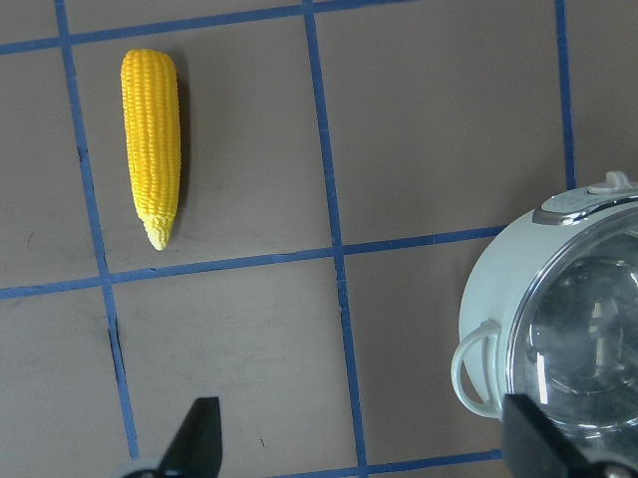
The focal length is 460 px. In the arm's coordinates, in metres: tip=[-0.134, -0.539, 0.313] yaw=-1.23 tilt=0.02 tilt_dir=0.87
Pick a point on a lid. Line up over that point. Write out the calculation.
Lid: pixel (572, 353)
Spot straight below the gripper: (337, 270)
Error right in the picture ≈ 0.218 m
Error up in the picture ≈ -0.072 m
Picture right, in the arm's axes = (cos(yaw), sin(yaw)) = (cos(-1.23), sin(-1.23)) = (0.334, -0.942)
Picture up, in the arm's axes = (-sin(yaw), cos(yaw)) = (0.942, 0.334)
Move = error right × picture right + error up × picture up = 0.218 × (0.334, -0.942) + (-0.072) × (0.942, 0.334) = (0.005, -0.229) m
Goal = tip + move = (-0.134, -0.539) + (0.005, -0.229) = (-0.129, -0.768) m
Length of the move = √(0.005² + (-0.229)²) = 0.229 m
Lined up before the move (within 0.02 m)? 0.229 ≥ 0.02, so no
